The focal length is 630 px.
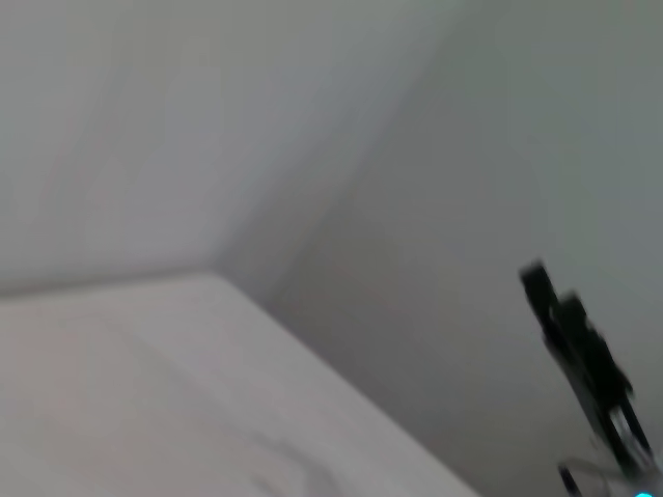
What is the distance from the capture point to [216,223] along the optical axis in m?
0.728

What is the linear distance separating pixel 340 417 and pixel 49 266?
1.216 ft

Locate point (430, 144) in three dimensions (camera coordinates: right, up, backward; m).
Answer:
(0.150, 0.159, -0.969)

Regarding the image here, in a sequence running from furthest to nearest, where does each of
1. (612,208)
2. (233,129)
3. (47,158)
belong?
1. (612,208)
2. (233,129)
3. (47,158)

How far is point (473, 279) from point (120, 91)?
25.39 inches

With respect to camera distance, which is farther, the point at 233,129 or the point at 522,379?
the point at 522,379

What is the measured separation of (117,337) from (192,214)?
153mm

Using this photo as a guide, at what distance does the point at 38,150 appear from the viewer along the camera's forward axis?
437 millimetres

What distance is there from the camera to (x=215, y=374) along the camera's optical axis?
2.097ft

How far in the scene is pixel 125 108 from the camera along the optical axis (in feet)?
1.567

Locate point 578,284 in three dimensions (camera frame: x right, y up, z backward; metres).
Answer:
(0.358, -0.053, -0.926)

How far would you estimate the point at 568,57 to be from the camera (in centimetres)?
90.8

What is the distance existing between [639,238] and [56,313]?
0.760 m

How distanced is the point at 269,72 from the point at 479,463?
2.248 ft

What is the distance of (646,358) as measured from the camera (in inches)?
35.66

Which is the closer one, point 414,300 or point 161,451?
point 161,451

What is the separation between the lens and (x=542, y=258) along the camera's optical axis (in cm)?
93.7

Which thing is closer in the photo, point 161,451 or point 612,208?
point 161,451

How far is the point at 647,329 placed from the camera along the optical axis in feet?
2.966

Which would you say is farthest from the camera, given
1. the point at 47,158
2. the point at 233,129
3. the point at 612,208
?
the point at 612,208

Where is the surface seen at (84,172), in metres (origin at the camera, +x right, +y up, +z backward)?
(-0.190, 0.058, -0.488)

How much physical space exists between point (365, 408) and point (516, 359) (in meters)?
0.281

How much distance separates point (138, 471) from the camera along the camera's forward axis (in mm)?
453
